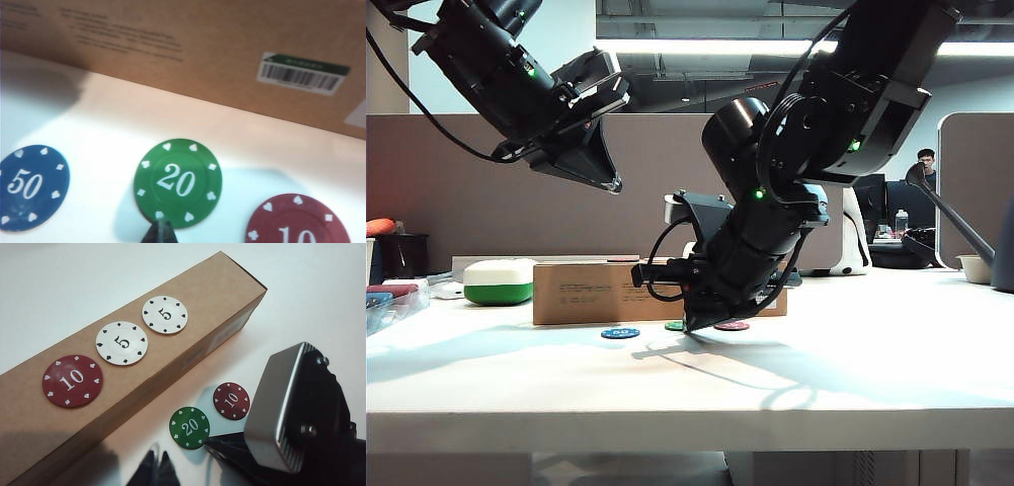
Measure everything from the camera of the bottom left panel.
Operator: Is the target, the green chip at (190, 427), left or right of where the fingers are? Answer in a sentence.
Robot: To bring the tool in line with the green chip at (190, 427), nudge it right.
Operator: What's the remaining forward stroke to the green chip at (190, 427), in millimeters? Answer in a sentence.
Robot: The fingertips would draw even with the green chip at (190, 427) after a forward move of 127 mm.
